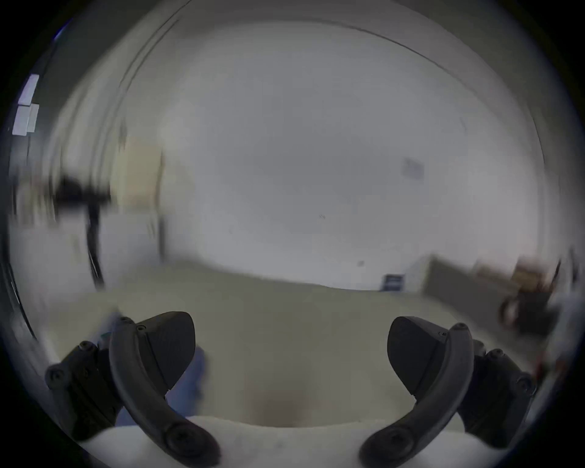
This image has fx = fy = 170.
1. For this image, determine the depth of the surface at (360,342). Report lengths in m. Number only.
0.584
2. For this image, determine the depth of the surface at (235,126). Report lengths in m. Number only.
1.124
3. For this image, determine the depth of the surface at (385,158). Report lengths in m. Number only.
1.034
4. For this image, determine the depth of the surface at (312,161). Report lengths in m. Number only.
1.101
5. For this image, determine the depth of the surface at (353,235). Report lengths in m. Number only.
1.127
6. For this image, determine the depth of the surface at (374,246). Report lengths in m. Number only.
1.118
7. In this photo, does the surface at (368,129) lie less than 2 metres from the point the shot was taken from? Yes or no?
Yes
